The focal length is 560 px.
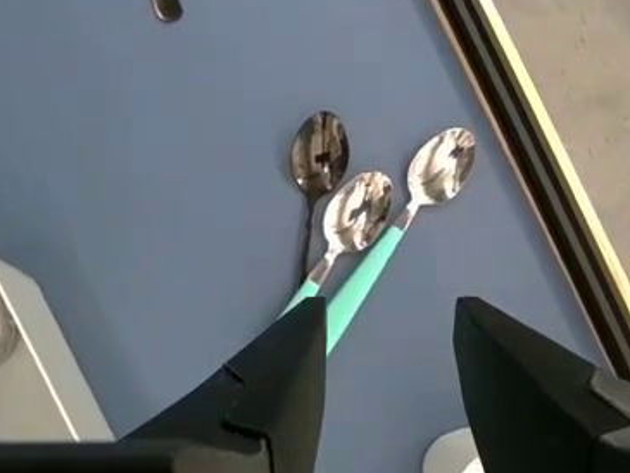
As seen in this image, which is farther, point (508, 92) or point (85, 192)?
point (508, 92)

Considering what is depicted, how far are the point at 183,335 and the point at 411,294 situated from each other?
151mm

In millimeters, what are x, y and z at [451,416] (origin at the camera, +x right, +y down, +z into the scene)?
(91, 120, 370)

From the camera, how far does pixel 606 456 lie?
0.177ft

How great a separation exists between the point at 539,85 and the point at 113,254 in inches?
47.97

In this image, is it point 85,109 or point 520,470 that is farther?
point 85,109

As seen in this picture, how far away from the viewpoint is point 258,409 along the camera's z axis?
0.066 m

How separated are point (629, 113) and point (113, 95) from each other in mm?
1338

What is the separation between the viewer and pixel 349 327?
1.219 feet

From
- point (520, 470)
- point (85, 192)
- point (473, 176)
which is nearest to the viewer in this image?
point (520, 470)

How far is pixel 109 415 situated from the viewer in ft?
1.135

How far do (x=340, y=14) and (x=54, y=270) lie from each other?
25.9 centimetres

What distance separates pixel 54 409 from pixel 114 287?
78mm

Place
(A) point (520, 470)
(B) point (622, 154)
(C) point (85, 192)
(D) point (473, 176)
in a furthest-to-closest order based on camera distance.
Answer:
(B) point (622, 154) → (D) point (473, 176) → (C) point (85, 192) → (A) point (520, 470)

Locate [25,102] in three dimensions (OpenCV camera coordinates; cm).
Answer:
(-18.5, -8.6, 37.0)

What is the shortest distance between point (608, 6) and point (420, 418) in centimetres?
140.7

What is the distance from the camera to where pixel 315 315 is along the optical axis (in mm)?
98

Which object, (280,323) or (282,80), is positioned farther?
(282,80)

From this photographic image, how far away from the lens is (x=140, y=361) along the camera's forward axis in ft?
1.158

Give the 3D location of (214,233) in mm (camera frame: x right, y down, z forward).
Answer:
(-64, -2, 371)

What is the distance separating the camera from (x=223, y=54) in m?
0.390

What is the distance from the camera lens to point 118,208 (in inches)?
14.41

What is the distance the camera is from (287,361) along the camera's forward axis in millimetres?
79
